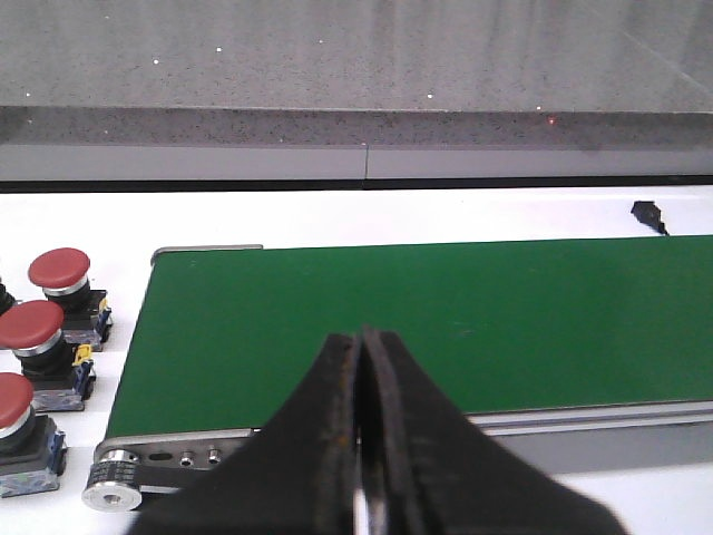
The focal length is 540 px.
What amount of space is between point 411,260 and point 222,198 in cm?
25.3

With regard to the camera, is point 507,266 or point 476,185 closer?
point 507,266

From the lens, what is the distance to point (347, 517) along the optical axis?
65mm

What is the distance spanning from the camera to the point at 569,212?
1.910ft

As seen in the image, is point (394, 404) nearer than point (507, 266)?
Yes

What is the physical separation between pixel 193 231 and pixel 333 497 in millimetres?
492

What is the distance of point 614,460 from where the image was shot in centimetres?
35.7

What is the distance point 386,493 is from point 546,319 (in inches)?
12.09

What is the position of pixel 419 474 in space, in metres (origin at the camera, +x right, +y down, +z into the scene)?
(0.007, 0.028, 0.066)

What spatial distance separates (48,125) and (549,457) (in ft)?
1.676

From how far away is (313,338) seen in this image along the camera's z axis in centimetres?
34.2

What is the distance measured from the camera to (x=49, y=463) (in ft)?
1.050

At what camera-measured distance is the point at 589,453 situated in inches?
14.21

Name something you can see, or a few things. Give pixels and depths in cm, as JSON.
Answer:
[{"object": "white table", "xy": [446, 212], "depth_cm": 57.3}]

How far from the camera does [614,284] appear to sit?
0.392 metres

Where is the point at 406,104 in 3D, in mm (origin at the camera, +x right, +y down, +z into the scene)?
(48, -139, 548)

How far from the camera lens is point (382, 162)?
58.7cm

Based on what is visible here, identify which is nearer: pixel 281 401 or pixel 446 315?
pixel 281 401
